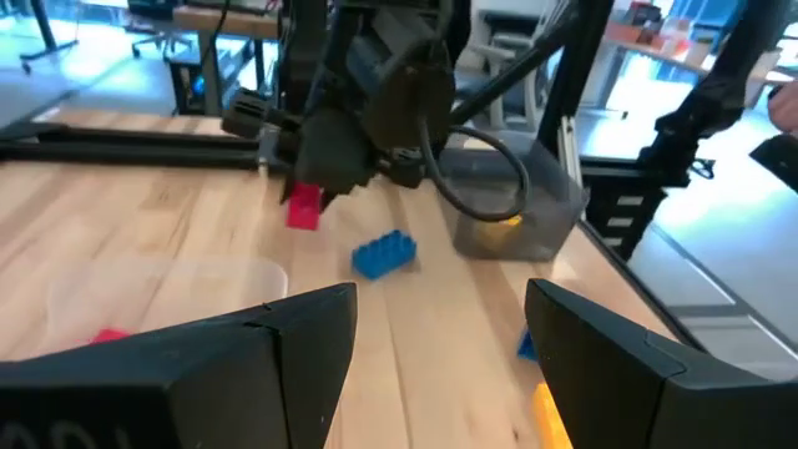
Is the blue block at (387, 253) over 20 millimetres across? Return JSON.
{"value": true}
Across the image, toward the yellow block at (546, 422), which way does the red block at (306, 197) need to go? Left or right? Return JSON.
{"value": "right"}
As the camera sees it, how much left or right, up or down, and forward or back does the red block at (306, 197) need to travel to get to the blue block at (387, 253)? Answer in millimetres. Count right and up and forward as positive. Return JSON.
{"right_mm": 80, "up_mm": -56, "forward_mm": 11}
Is the yellow block at (546, 422) a place that the blue block at (387, 253) reaches by moving closer to the camera or farther from the camera? Return JSON.
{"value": "closer"}
in the photo, does the yellow block at (546, 422) have to go down or up to get to the blue block at (387, 253)? Return JSON.
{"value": "up"}
